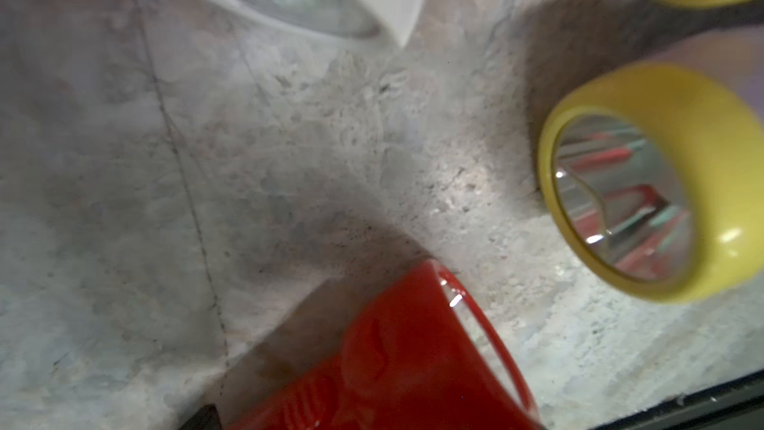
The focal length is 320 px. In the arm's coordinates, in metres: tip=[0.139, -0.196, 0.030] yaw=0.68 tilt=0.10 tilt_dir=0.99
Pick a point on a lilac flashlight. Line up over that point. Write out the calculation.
Lilac flashlight: at (703, 187)
Where the gripper would land: (359, 415)
Gap right in the image ≈ 0.063 m
Gap up in the image ≈ 0.067 m
Image right, in the arm's axes = (cos(yaw), sin(yaw)) = (cos(0.68), sin(0.68)) = (0.778, 0.629)
Image up, in the arm's axes = (-sin(yaw), cos(yaw)) = (-0.629, 0.778)
Move = gap right × image right + gap up × image up = 0.063 × (0.778, 0.629) + 0.067 × (-0.629, 0.778) = (0.007, 0.092) m
New position = tip + move = (0.139, -0.196) + (0.007, 0.092) = (0.146, -0.104) m
Distance to move = √(0.007² + 0.092²) = 0.092 m
Already lined up (within 0.02 m)? 0.092 ≥ 0.02, so no
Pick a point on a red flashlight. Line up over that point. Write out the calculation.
Red flashlight: at (404, 388)
Where the gripper would land: (359, 415)
Gap right in the image ≈ 0.011 m
Gap up in the image ≈ 0.021 m
Image right, in the arm's axes = (cos(yaw), sin(yaw)) = (cos(0.68), sin(0.68)) = (0.778, 0.629)
Image up, in the arm's axes = (-sin(yaw), cos(yaw)) = (-0.629, 0.778)
Move = gap right × image right + gap up × image up = 0.011 × (0.778, 0.629) + 0.021 × (-0.629, 0.778) = (-0.005, 0.023) m
New position = tip + move = (0.139, -0.196) + (-0.005, 0.023) = (0.134, -0.173) m
Distance to move = √((-0.005)² + 0.023²) = 0.024 m
Already lined up (within 0.02 m)? 0.024 ≥ 0.02, so no
